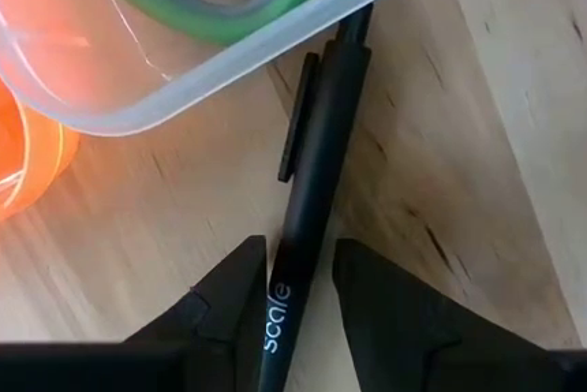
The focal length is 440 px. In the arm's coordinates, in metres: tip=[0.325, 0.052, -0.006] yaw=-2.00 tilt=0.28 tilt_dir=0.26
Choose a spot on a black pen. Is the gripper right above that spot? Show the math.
Black pen: at (306, 193)
Where the gripper would land: (310, 260)
Error right in the picture ≈ 0.001 m
Error up in the picture ≈ 0.018 m
Picture right, in the arm's axes = (cos(yaw), sin(yaw)) = (cos(-2.00), sin(-2.00)) = (-0.416, -0.909)
Picture up, in the arm's axes = (-sin(yaw), cos(yaw)) = (0.909, -0.416)
Move = error right × picture right + error up × picture up = 0.001 × (-0.416, -0.909) + 0.018 × (0.909, -0.416) = (0.016, -0.008) m
Target = tip + move = (0.325, 0.052) + (0.016, -0.008) = (0.341, 0.044) m
Distance to move = √(0.016² + (-0.008)²) = 0.018 m
Lined up (within 0.02 m)? 0.018 < 0.02, so yes
